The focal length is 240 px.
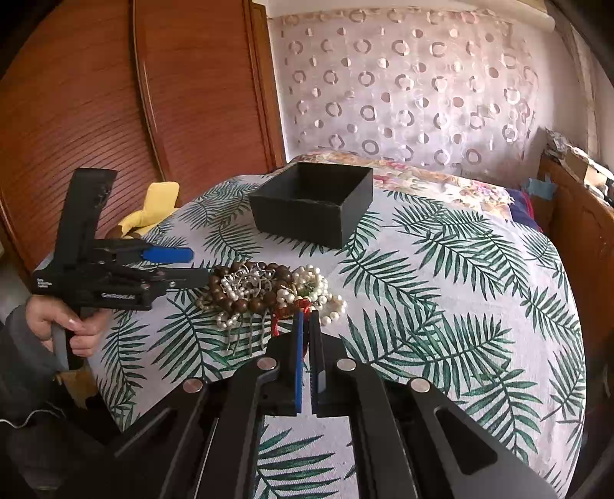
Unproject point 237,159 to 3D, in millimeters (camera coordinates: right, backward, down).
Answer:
(-373, -1178, -544)

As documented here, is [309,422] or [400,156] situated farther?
[400,156]

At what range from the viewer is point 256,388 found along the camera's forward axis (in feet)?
0.221

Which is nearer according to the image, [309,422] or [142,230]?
[309,422]

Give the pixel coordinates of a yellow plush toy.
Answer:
(153, 207)

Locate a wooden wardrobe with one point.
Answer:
(114, 96)

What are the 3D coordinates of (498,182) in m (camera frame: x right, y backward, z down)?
(1.676, -1.471, -0.658)

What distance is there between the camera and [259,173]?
136.2cm

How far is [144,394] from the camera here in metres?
0.150

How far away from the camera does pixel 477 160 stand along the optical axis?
148.5cm

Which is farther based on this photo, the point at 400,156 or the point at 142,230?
the point at 400,156

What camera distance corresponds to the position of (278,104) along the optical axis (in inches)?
79.69

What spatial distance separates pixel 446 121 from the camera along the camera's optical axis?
144.6 cm

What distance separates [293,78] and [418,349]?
2.443m

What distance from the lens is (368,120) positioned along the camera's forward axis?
1785mm

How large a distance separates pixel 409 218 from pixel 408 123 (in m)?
1.861

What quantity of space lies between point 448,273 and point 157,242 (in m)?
0.431

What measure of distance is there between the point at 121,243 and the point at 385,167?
1.371 meters

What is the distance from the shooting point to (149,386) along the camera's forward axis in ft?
0.516

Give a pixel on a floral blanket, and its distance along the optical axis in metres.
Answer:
(441,180), 1.104 metres
